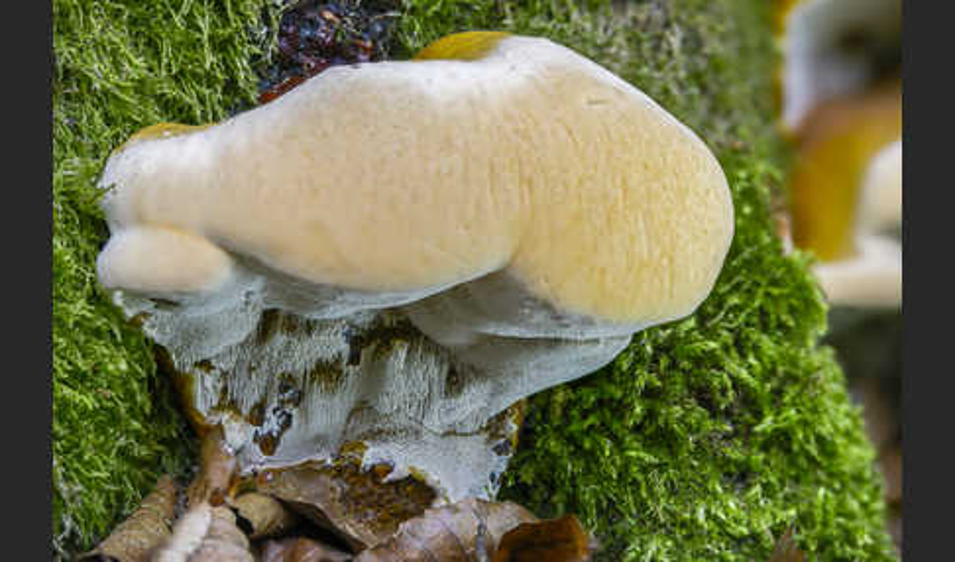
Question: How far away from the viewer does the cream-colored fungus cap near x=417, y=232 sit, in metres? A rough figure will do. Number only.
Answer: 0.23

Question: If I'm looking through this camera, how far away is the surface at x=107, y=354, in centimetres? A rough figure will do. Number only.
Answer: 26

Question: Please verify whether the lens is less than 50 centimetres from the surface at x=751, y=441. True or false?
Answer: true

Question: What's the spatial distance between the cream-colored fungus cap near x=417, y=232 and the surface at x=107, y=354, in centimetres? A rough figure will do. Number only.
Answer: 8

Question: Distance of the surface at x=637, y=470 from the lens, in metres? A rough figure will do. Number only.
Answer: 0.31

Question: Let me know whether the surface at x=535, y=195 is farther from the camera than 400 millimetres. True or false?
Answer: false

